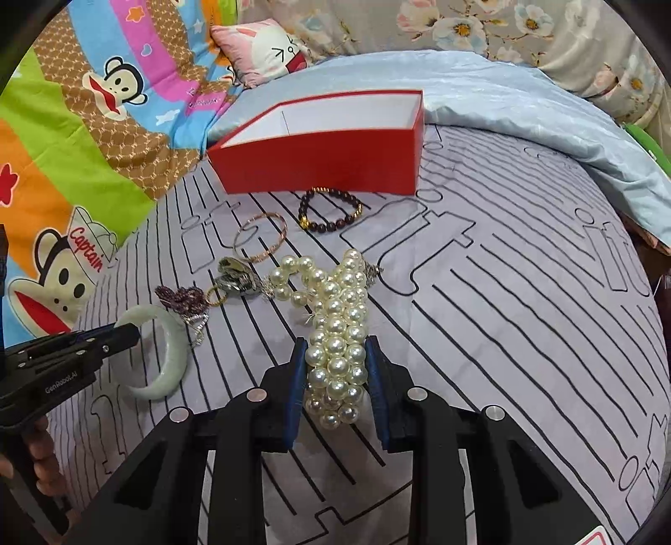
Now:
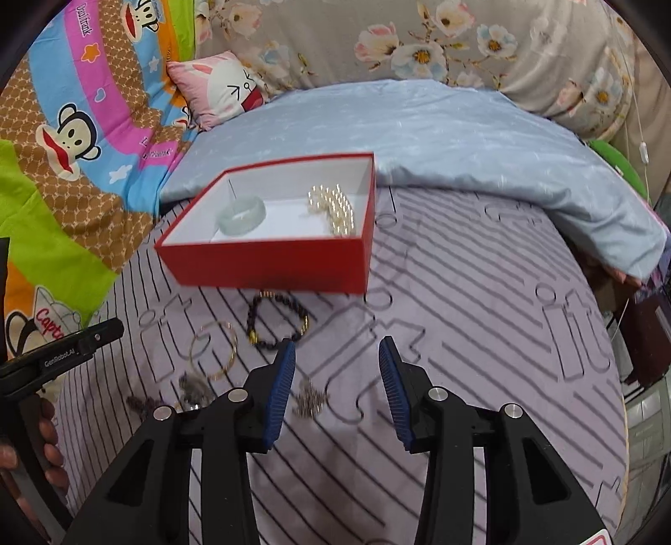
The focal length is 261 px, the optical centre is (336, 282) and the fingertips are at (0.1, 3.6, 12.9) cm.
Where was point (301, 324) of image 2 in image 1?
[354, 210]
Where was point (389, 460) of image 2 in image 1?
[447, 337]
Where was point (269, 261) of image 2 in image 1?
[325, 154]
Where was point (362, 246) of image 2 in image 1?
[414, 141]
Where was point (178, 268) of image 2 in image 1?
[229, 174]
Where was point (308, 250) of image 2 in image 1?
[364, 140]
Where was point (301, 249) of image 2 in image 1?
[358, 139]
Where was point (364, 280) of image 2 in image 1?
[415, 177]
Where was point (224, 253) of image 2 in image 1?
[281, 148]
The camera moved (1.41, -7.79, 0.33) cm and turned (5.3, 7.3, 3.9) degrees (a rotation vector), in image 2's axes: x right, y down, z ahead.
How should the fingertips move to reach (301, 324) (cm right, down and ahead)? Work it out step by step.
Match in image 1: (354, 210)
Lens distortion: small
With the camera's turn undone = (354, 210) rotated by (-5.3, -7.3, -3.9) degrees = (317, 235)
Parallax in y = 235 - 324 = -89 px
Pixels from centre = 235 - 282 = -47 px
Depth = (focal length * move down - pixels from centre * move ahead) / parallax = (261 * (-7.79) - (-47) * 0.33) / (-89) = (-2033.19 - (-15.51)) / (-89) = -2017.68 / (-89) = 22.7 cm
Right of the camera: about -3.2 cm
Down from the camera: about 3.8 cm
Offset = (right, down, depth) - fingertips = (-3.2, 3.8, 22.7) - (0.1, 3.6, 12.9) = (-3.3, 0.2, 9.8) cm
If I closed now, would that point be between the fingertips? no
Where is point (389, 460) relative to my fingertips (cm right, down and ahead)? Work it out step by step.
Match in image 1: (447, 337)
Lens distortion: too large to triangulate
Estimated depth: about 14.3 cm
Right of the camera: about 3.5 cm
Down from the camera: about 12.0 cm
Offset = (right, down, depth) - fingertips = (3.5, 12.0, 14.3) - (0.1, 3.6, 12.9) = (3.4, 8.4, 1.4) cm
If I closed now, would that point be between the fingertips? no
